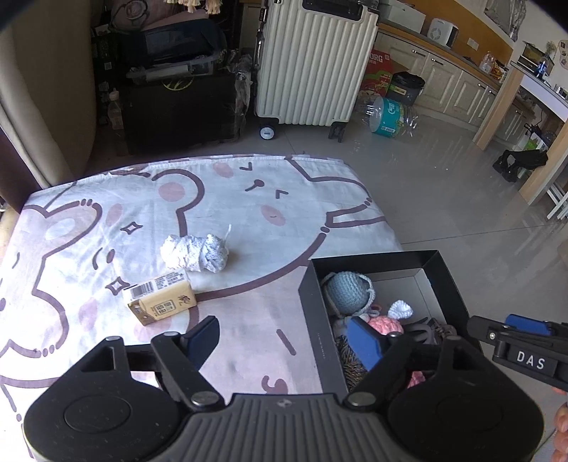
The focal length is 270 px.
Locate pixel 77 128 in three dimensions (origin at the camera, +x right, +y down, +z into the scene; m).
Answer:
(-0.556, -0.300, 0.520)

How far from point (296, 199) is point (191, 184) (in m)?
0.18

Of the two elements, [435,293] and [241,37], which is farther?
[241,37]

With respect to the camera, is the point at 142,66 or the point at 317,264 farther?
the point at 142,66

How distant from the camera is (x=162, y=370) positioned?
0.07 meters

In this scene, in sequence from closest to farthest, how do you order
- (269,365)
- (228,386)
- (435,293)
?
(228,386) → (269,365) → (435,293)

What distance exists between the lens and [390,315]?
286 millimetres

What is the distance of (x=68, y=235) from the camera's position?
32.9 centimetres

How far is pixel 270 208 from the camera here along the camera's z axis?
1.391 ft

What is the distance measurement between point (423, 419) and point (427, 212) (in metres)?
0.87

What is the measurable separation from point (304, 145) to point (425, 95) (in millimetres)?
1144

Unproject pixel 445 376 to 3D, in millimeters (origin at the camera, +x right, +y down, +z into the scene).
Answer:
(49, 42, 59)

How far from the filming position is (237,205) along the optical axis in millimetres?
418

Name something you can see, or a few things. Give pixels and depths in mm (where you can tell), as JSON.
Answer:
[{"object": "tan carton", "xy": [162, 302], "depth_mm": 254}, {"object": "black open box", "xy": [313, 320], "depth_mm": 279}, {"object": "cream suitcase", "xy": [313, 60], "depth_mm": 709}, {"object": "cartoon-print sheet", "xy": [249, 199], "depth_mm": 432}, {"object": "white lace roll", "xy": [195, 252]}]

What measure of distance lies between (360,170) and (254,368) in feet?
2.48

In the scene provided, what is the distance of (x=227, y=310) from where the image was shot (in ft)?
0.98

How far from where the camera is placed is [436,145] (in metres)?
1.20

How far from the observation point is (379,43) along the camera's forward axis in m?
1.09
